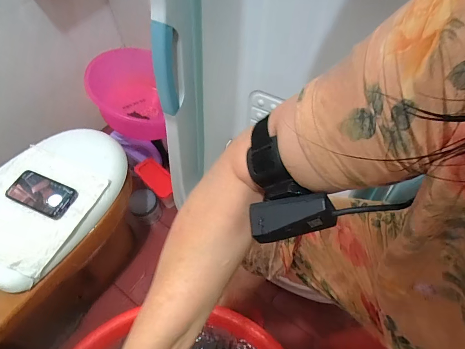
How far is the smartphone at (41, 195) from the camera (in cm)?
72.5
